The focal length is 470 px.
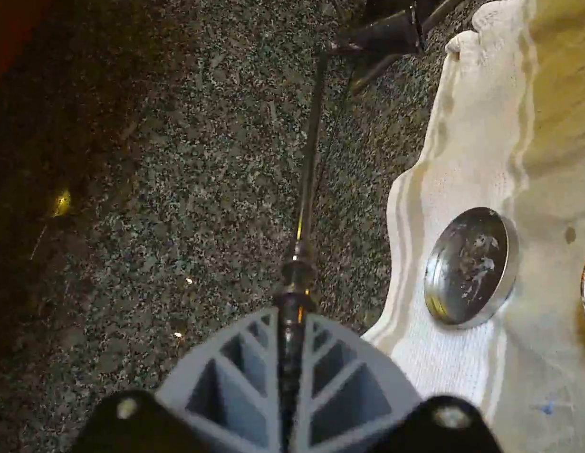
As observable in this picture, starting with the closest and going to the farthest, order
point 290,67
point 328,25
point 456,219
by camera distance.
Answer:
point 456,219
point 290,67
point 328,25

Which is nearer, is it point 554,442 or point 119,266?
point 554,442

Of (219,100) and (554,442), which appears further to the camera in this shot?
(219,100)

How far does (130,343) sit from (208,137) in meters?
0.29

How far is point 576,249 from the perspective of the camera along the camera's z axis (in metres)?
0.24

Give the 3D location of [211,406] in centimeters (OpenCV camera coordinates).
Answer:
(-1.6, 3.6, 9.1)

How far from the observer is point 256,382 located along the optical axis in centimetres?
9.9

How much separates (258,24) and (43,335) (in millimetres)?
553

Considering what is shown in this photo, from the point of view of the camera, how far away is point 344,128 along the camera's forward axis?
27.36 inches

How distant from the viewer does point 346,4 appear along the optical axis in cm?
81.4

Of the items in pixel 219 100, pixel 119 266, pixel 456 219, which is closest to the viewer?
pixel 456 219

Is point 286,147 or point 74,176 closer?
point 74,176

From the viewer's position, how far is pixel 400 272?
1.282 ft

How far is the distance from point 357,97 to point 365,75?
3.7 centimetres

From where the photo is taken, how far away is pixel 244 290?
2.025ft

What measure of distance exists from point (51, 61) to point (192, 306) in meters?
0.38

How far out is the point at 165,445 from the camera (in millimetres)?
73

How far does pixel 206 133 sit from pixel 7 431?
441mm

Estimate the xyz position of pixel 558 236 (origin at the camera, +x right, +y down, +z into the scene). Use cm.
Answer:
(14.9, 0.7, 25.1)

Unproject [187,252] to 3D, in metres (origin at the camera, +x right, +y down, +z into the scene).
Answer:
(-0.135, 0.036, 0.599)

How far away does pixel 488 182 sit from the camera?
1.072ft

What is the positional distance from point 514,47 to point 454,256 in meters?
0.18

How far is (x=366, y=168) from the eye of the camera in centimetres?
56.0
